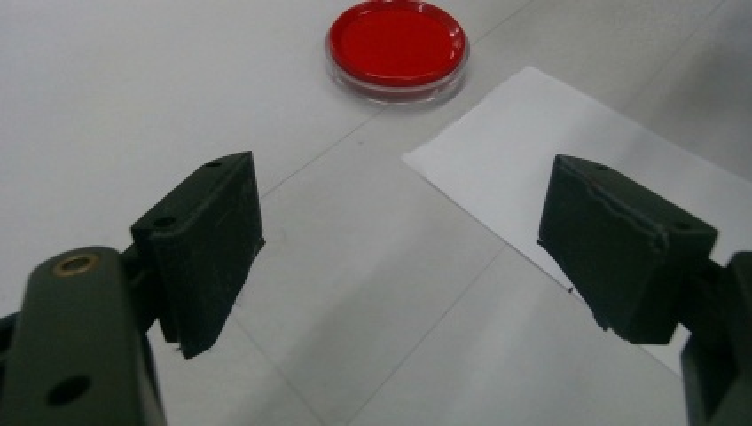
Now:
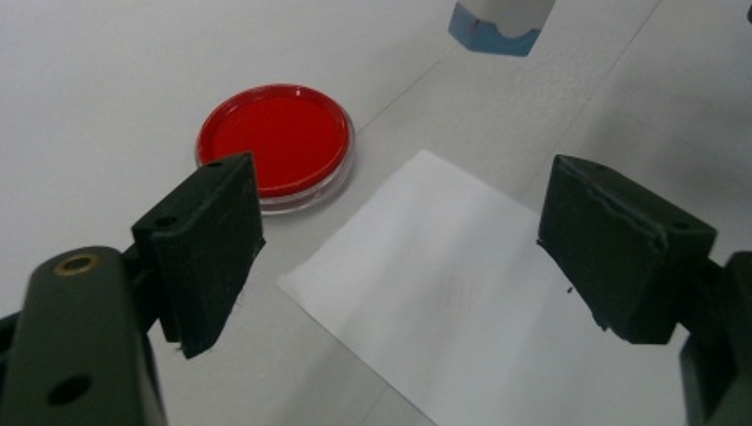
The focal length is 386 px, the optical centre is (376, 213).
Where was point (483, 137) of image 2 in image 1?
[585, 60]
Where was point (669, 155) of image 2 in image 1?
out of view
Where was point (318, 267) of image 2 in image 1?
[437, 149]
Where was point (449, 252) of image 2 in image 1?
[556, 149]
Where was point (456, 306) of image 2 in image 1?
hidden
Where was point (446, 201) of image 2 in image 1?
[551, 108]
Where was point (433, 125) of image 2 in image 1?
[538, 46]
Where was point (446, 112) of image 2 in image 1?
[549, 37]
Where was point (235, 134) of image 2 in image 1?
[361, 34]
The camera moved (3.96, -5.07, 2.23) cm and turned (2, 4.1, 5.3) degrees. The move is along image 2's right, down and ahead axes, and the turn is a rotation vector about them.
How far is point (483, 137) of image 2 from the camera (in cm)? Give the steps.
Same point in image 1: (585, 60)
Lens distortion: small
With the camera's turn undone = (585, 60) rotated by (-2, -4.1, -5.3) degrees = (535, 64)
Shift in y = 64 - 137 = -73 px
Pixels from centre = 64 - 213 = -149 px
Depth = (focal length * move down - pixels from centre * move ahead) / shift = (386 * (-5.07) - (-149) * 2.23) / (-73) = (-1957.02 - (-332.27)) / (-73) = -1624.75 / (-73) = 22.3 cm
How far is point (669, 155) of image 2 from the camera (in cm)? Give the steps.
Same point in image 1: out of view, so can't triangulate
Depth by eye: about 21.4 cm
